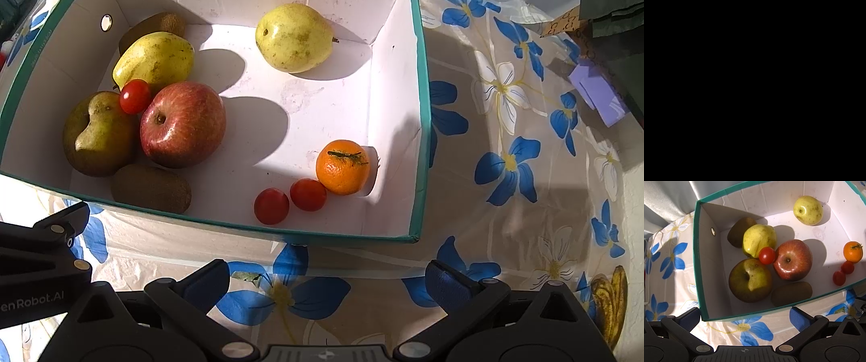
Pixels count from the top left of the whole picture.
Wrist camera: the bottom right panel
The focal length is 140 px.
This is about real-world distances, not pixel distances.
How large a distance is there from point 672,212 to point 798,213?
0.333 meters

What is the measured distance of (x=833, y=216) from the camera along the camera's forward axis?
27.4 cm

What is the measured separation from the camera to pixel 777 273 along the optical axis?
0.735 ft

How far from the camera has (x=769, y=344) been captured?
220 mm

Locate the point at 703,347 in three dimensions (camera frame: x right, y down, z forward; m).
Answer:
(-0.026, 0.038, 0.059)

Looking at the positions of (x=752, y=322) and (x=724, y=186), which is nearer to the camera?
(x=752, y=322)

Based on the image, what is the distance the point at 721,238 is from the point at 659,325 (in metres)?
0.256

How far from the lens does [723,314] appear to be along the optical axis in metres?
0.204

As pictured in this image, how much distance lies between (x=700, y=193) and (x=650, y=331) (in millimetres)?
360

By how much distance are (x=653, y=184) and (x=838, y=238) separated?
0.438 meters

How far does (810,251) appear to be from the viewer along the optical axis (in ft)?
0.681

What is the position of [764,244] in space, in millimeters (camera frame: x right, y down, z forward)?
(16, -44, 225)

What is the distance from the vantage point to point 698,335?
0.245 m

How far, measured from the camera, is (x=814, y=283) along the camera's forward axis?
239 millimetres

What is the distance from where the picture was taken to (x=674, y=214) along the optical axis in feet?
1.107

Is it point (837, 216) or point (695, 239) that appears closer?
point (695, 239)

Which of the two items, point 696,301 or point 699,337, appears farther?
point 696,301
